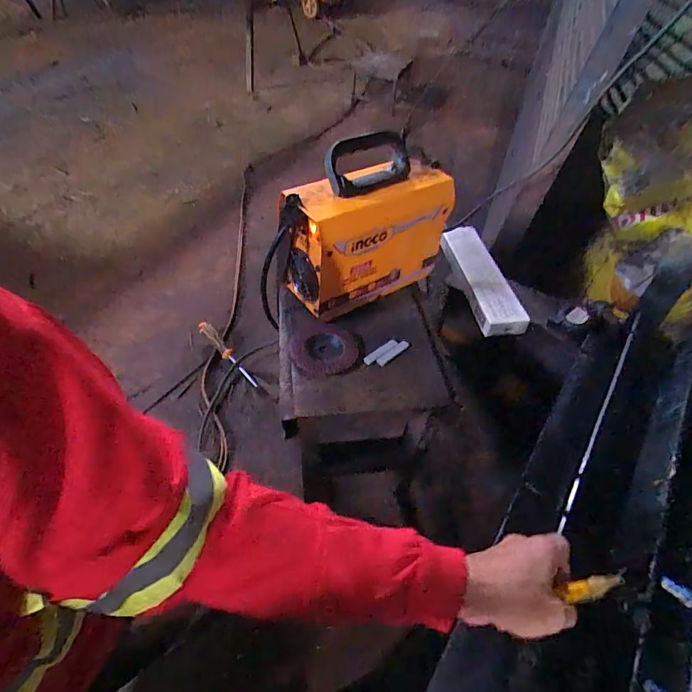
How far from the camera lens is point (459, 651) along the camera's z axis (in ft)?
1.45

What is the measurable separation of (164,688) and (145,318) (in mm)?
919

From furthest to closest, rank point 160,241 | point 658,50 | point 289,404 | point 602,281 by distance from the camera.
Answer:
point 160,241
point 602,281
point 658,50
point 289,404

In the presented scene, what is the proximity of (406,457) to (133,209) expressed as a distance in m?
1.30

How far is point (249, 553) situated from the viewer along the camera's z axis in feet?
1.01

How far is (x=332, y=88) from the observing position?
2.48 meters

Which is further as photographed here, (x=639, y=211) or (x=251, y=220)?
(x=251, y=220)

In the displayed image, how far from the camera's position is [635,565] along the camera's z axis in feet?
1.45

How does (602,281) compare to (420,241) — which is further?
(602,281)

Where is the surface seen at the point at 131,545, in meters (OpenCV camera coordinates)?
(-0.117, 0.109, 0.237)

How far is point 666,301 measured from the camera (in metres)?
0.67

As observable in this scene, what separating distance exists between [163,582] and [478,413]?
0.73 m

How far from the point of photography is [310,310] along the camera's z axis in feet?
2.27

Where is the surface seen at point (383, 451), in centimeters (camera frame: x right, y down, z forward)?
(6.2, 17.5, 71.7)

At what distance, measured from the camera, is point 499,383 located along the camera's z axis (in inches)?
34.84

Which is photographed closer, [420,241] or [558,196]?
[420,241]

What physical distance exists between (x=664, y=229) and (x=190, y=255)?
3.631 feet

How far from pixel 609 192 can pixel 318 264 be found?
2.022ft

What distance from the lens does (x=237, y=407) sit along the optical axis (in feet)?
3.07

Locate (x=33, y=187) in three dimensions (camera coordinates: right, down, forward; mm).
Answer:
(-1017, -515, 1412)

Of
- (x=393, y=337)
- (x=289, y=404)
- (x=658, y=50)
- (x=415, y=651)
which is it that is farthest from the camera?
(x=658, y=50)

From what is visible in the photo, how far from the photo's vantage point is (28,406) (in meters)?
0.18

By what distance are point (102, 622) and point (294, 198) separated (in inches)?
19.29
